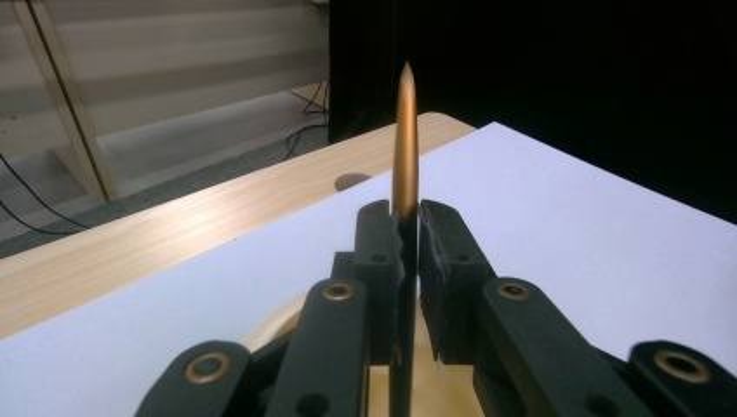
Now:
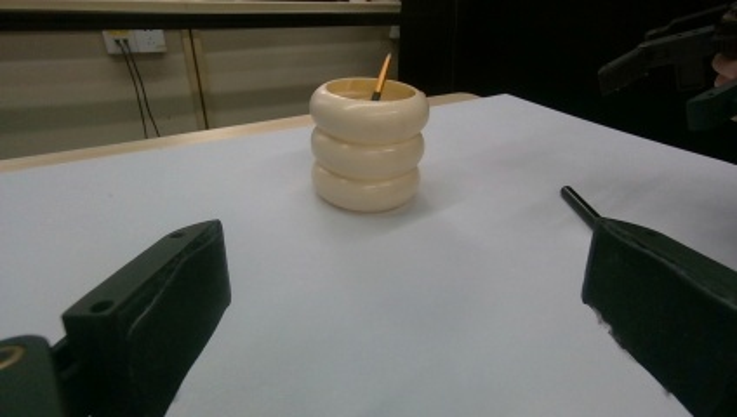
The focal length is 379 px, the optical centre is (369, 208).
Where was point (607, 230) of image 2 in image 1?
on the gripper
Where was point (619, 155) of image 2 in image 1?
[696, 261]
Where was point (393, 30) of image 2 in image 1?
out of view
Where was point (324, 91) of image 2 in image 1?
out of view
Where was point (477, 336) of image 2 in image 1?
out of view
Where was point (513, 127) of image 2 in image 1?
[535, 205]
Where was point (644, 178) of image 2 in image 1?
out of view
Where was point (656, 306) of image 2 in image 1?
on the gripper
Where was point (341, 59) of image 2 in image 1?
[255, 31]
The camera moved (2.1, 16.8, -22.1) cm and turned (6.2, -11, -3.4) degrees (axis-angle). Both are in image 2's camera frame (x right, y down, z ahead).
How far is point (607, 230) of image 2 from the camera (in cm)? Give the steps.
Same point in image 1: it moves with the camera, so can't triangulate
Depth ≈ 7.8 cm
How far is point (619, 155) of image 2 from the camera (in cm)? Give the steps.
Same point in image 1: (696, 261)
Lens distortion: small
Corrected for the turn = (696, 261) rotated by (-6.2, 11, 3.4) degrees = (857, 348)
Disparity in x = 857 − 619 = 238 px
Pixels from centre = 857 − 369 = 488 px
Depth = (focal length × move right − pixels from centre × move ahead) ÷ disparity = (379 × 2.1 − 488 × (-22.1)) ÷ 238 = (795.9 − (-10784.8)) ÷ 238 = 11580.7 ÷ 238 = 48.7 cm
